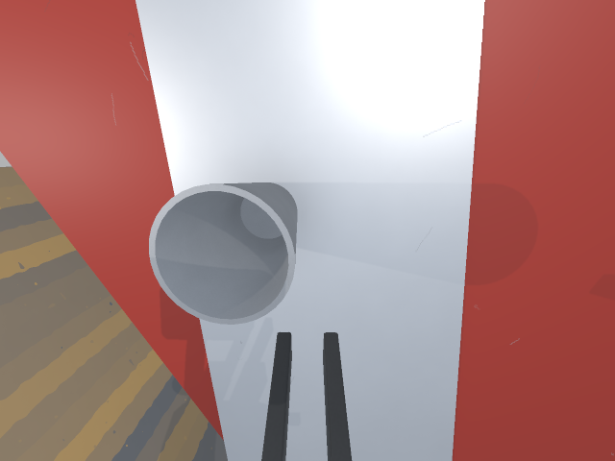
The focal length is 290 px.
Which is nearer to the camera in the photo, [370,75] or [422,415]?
[370,75]

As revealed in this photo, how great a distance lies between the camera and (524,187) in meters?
0.214

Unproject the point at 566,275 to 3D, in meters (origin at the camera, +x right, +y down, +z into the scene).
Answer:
(0.205, 0.035, 0.229)

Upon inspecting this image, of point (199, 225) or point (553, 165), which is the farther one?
point (553, 165)

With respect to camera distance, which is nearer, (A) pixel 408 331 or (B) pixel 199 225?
(B) pixel 199 225

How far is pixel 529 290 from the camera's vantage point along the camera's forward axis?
23.5 centimetres

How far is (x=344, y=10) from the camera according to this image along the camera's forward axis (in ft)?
0.626

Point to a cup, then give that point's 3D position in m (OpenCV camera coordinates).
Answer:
[226, 250], at (-0.055, 0.013, 0.194)

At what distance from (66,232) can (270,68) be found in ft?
0.733

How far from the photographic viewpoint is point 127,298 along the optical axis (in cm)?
26.6

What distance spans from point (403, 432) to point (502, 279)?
0.177 m

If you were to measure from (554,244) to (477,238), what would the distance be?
0.058 meters

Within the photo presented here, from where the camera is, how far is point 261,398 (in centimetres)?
28.3

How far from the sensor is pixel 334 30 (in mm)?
194

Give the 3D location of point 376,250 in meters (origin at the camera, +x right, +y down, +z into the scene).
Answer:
(0.056, 0.016, 0.234)

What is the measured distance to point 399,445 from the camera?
286 millimetres

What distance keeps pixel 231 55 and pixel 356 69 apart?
8.9cm

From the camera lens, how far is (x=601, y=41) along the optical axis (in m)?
0.186
